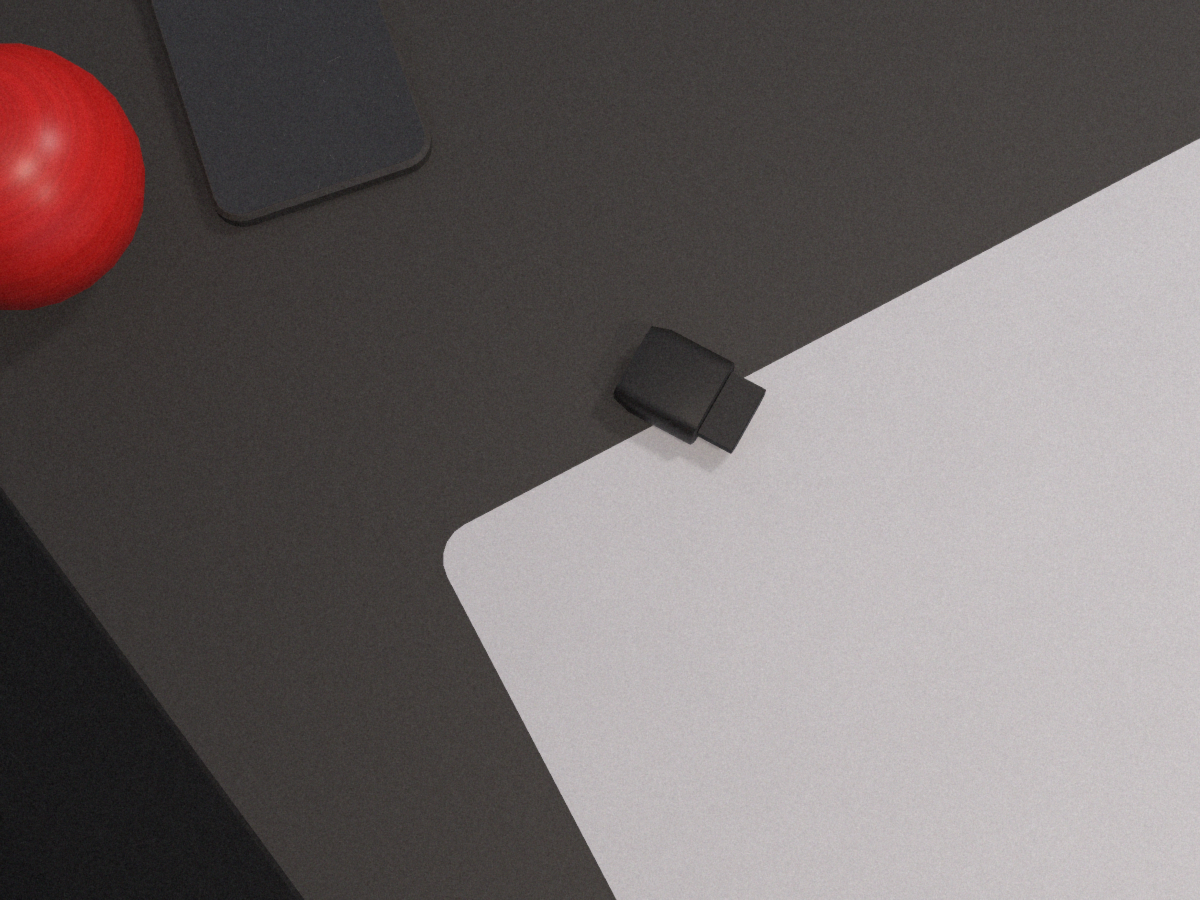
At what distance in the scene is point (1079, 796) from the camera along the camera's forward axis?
21.10 inches

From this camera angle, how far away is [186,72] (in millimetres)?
594

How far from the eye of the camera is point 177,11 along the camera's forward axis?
1.969 ft

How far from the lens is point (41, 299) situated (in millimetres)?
546

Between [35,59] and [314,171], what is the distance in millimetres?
96

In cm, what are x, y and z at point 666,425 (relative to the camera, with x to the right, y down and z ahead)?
(2.1, -0.8, 55.7)

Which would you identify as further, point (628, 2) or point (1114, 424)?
point (628, 2)

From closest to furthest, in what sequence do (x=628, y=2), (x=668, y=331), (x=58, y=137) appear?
(x=58, y=137), (x=668, y=331), (x=628, y=2)

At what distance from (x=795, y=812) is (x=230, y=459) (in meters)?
0.21

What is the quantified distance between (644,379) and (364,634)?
0.12 metres

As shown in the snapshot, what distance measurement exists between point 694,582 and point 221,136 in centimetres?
21.9

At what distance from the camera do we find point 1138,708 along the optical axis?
0.54 meters

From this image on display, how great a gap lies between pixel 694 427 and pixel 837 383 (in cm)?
5.3

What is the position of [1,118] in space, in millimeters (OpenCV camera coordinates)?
(-178, -98, 517)

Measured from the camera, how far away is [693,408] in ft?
1.82

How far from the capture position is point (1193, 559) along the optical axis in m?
0.55

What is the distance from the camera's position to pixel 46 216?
52.1cm

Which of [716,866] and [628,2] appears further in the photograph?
[628,2]

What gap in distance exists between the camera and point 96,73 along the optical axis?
604mm

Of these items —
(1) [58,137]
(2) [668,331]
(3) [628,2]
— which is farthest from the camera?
(3) [628,2]

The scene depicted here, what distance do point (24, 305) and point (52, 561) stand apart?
0.271ft

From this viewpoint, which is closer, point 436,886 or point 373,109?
point 436,886

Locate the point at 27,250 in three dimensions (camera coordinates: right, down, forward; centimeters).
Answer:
(-17.2, -6.0, 52.4)
